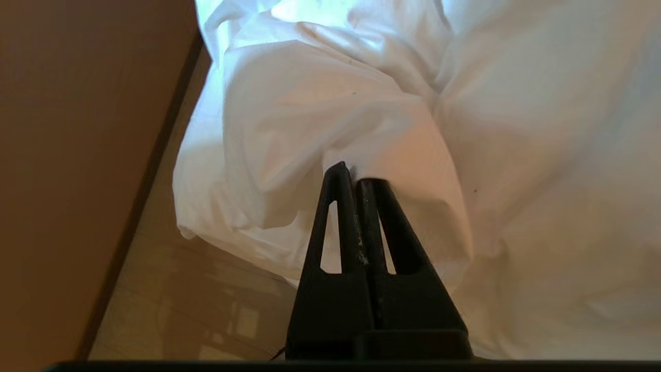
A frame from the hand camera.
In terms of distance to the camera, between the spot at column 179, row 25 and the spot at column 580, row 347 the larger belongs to the spot at column 179, row 25.
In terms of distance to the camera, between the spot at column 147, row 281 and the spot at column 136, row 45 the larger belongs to the spot at column 147, row 281.
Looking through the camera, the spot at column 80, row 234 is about 1041mm away.
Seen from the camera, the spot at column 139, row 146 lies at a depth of 1134mm.
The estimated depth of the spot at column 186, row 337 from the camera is 1123mm.
